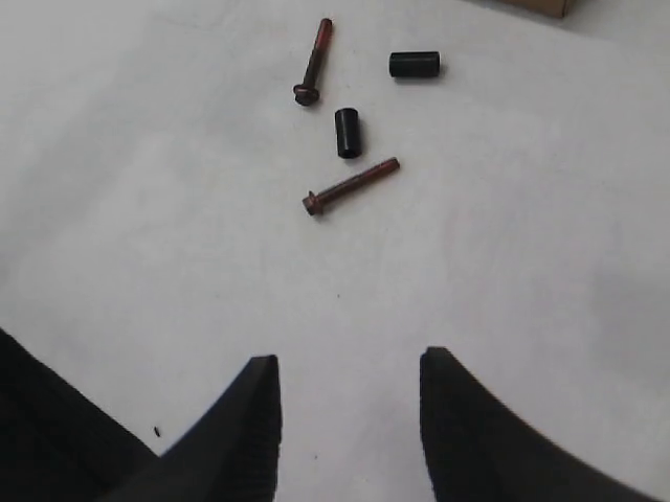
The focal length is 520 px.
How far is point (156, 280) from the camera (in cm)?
38.8
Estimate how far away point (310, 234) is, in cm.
35.9
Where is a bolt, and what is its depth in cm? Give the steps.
Location: (312, 203)
Edges: (305, 208), (392, 157)
Span in pixels = √((392 - 305)² + (208 - 157)²) = 101 px
True span ≈ 6.8 cm
Depth = focal length · true span / span in pixels = 520 · 6.8 / 101 = 35.0 cm
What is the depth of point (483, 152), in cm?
33.4
